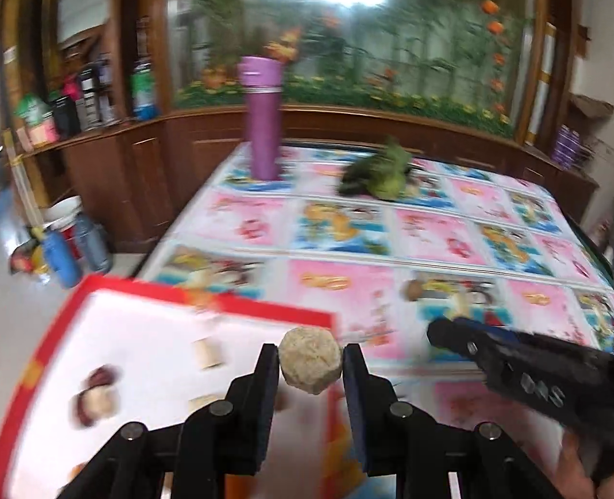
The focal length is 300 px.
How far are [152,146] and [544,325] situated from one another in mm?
1532

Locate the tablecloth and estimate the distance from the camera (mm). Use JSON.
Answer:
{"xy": [409, 231], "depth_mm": 407}

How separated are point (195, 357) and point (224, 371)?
0.029 metres

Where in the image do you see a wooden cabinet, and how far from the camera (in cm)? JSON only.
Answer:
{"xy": [129, 154], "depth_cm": 117.3}

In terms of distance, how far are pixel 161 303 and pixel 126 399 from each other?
0.334 feet

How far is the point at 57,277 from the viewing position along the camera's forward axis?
4.304 ft

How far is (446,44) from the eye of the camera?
1.029 m

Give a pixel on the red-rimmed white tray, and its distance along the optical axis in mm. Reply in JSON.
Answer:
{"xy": [119, 294], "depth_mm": 260}

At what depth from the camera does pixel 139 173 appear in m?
1.262

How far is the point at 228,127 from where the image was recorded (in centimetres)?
123.5

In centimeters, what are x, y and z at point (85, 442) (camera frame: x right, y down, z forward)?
(-17.3, 14.2, 14.3)

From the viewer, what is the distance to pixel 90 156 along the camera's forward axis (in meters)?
1.128

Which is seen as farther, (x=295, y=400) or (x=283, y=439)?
(x=295, y=400)

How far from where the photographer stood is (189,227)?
0.379 m

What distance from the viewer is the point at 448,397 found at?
0.211 m

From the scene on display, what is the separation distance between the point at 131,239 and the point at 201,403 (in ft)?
5.137

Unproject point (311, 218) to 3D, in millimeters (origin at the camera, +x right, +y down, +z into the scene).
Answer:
(6, -44, 420)

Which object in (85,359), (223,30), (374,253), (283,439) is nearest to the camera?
(283,439)

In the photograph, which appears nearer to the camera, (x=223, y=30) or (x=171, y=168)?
(x=223, y=30)

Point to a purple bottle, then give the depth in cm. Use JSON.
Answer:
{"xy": [261, 116], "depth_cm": 45.1}

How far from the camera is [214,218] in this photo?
406 mm
